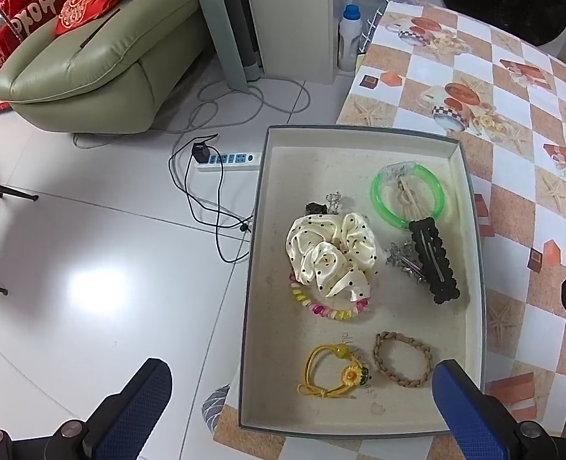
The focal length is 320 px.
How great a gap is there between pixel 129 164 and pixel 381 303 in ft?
3.692

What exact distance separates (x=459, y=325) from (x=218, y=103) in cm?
115.2

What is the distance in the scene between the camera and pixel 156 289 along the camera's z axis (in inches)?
36.14

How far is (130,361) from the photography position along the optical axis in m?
0.846

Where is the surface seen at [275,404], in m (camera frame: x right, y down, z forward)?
(-0.008, 0.153, 0.252)

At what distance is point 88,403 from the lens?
81.0 centimetres

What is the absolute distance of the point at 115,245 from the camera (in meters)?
0.993

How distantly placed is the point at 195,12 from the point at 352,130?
86.6 cm

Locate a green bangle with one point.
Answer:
[408, 197]

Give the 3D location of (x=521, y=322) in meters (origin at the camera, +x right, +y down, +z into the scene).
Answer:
(0.250, 0.089, 0.254)

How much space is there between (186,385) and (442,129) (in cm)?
86.9

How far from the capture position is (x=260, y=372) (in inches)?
10.33

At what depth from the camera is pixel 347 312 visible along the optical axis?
0.268 metres

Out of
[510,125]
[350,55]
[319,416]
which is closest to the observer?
[319,416]

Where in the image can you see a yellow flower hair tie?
(333,372)

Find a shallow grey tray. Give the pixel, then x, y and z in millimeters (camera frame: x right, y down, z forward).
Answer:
(477, 290), at (180, 51, 251)

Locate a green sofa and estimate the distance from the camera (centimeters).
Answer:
(102, 58), 64.2 centimeters

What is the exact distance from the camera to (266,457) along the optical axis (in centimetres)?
24.0

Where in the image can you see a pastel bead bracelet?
(324, 308)

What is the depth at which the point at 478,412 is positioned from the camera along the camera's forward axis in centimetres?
6.3

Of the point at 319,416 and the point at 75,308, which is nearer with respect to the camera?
the point at 319,416

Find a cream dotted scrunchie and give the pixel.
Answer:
[332,253]

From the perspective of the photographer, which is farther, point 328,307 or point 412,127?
point 412,127
